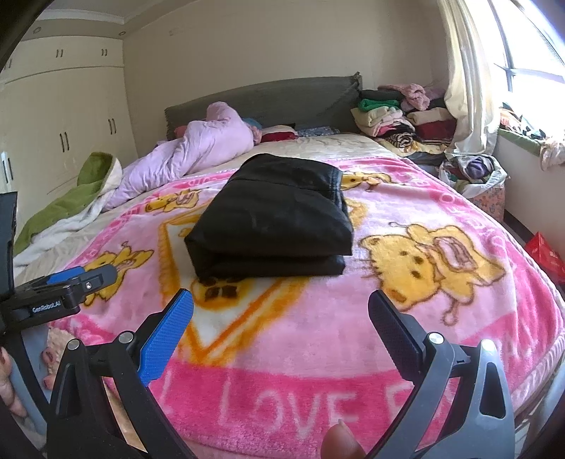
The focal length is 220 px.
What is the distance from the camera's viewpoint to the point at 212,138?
104.3 centimetres

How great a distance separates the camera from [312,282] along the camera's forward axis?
0.847ft

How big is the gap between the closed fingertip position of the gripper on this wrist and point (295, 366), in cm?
9.5

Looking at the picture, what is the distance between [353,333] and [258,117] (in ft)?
6.962

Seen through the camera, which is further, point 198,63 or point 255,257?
point 198,63

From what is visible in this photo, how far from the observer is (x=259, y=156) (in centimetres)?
44.5

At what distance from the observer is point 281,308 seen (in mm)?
231

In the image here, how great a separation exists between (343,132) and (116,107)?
282.4cm

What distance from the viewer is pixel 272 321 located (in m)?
0.217

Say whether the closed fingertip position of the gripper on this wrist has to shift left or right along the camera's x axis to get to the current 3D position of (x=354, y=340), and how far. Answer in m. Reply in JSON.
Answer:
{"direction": "right", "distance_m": 0.070}

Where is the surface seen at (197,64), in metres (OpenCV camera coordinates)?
(-0.958, -1.918, 1.794)

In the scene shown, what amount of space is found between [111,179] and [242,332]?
0.970 metres

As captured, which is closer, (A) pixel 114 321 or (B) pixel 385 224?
(A) pixel 114 321

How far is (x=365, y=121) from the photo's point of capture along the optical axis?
149.0 cm

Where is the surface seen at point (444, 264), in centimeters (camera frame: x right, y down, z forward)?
(22.1, 4.5, 23.0)

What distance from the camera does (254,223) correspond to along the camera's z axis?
25.7 cm

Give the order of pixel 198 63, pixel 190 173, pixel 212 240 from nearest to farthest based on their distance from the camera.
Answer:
1. pixel 212 240
2. pixel 190 173
3. pixel 198 63

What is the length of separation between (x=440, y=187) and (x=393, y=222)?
0.269 m

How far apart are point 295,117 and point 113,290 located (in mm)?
2025

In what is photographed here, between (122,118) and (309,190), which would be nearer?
(309,190)

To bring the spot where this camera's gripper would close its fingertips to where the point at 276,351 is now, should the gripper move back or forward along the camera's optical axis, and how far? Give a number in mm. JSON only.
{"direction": "forward", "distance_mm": 56}

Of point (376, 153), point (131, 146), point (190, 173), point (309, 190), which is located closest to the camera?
point (309, 190)

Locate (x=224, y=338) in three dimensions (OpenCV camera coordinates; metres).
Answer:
(-0.059, 0.113, 0.205)

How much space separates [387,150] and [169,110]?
230.6 cm

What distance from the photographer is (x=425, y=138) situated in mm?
1277

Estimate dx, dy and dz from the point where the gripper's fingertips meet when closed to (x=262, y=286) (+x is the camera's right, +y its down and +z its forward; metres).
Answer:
(-0.024, 0.032, 0.136)

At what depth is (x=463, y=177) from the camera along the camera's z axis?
1.016 metres
